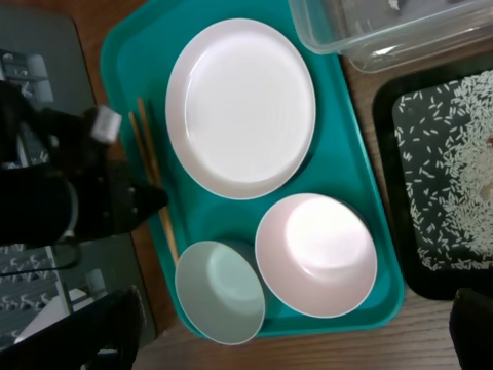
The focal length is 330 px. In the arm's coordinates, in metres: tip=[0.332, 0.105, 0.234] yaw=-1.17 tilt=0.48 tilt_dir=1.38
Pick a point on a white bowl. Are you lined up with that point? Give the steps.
White bowl: at (314, 248)
Going straight down, the gripper lands at: (397, 182)
Error right in the image ~ -0.080 m
Error up in the image ~ -0.076 m
Image right, in the arm's axes = (cos(yaw), sin(yaw)) = (cos(-1.17), sin(-1.17)) = (0.390, -0.921)
Image up, in the arm's axes = (-sin(yaw), cos(yaw)) = (0.921, 0.390)
Move = error right * image right + error up * image up = -0.080 * (0.390, -0.921) + (-0.076) * (0.921, 0.390) = (-0.101, 0.044) m
New position = tip + move = (0.332, 0.105) + (-0.101, 0.044) = (0.231, 0.149) m
Distance to move = sqrt((-0.101)**2 + 0.044**2) = 0.110 m
Lined up (within 0.02 m)? 0.110 >= 0.02, so no
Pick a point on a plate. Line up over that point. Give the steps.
Plate: at (239, 97)
Going straight down, the gripper lands at: (397, 182)
Error right in the image ~ -0.171 m
Error up in the image ~ 0.082 m
Image right, in the arm's axes = (cos(yaw), sin(yaw)) = (cos(-1.17), sin(-1.17)) = (0.390, -0.921)
Image up, in the arm's axes = (-sin(yaw), cos(yaw)) = (0.921, 0.390)
Move = error right * image right + error up * image up = -0.171 * (0.390, -0.921) + 0.082 * (0.921, 0.390) = (0.009, 0.189) m
New position = tip + move = (0.332, 0.105) + (0.009, 0.189) = (0.341, 0.294) m
Distance to move = sqrt(0.009**2 + 0.189**2) = 0.189 m
Already lined up (within 0.02 m)? 0.189 >= 0.02, so no
